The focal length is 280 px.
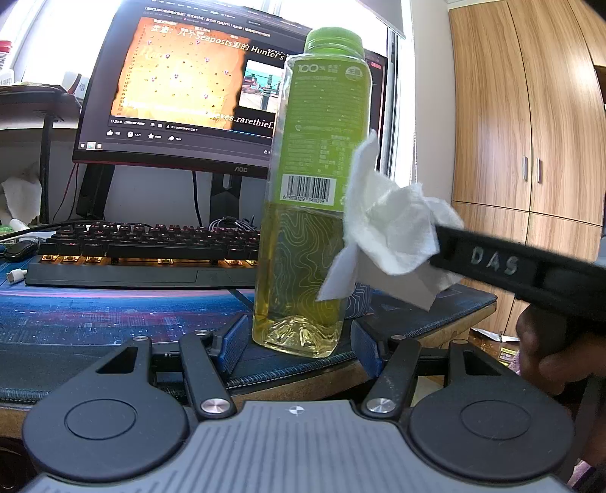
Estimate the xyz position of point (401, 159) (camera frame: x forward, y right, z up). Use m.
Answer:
(1.000, 0.403, 0.369)

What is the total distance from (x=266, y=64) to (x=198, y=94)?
0.470 ft

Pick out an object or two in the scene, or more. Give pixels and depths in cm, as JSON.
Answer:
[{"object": "blue desk mat", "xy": [95, 315], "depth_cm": 14.4}, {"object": "backlit black keyboard", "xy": [148, 247], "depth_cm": 22.5}]

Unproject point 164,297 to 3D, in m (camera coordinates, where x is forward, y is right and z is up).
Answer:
(0.197, -0.101, -0.033)

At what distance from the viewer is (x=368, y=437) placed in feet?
0.17

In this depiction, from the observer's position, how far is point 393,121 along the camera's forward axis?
3.284 ft

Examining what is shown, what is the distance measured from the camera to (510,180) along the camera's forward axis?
0.94 m

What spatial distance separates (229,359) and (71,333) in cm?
10.3

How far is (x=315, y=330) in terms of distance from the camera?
0.480 ft

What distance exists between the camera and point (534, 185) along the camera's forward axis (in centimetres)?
85.5

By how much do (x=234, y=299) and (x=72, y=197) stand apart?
457 mm

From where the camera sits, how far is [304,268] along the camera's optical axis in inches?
5.59

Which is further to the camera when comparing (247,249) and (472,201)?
(472,201)

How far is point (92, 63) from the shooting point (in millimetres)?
290

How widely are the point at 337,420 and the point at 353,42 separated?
17.7 centimetres

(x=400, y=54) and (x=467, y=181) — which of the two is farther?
(x=467, y=181)

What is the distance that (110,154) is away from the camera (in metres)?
0.35

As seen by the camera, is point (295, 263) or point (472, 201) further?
point (472, 201)
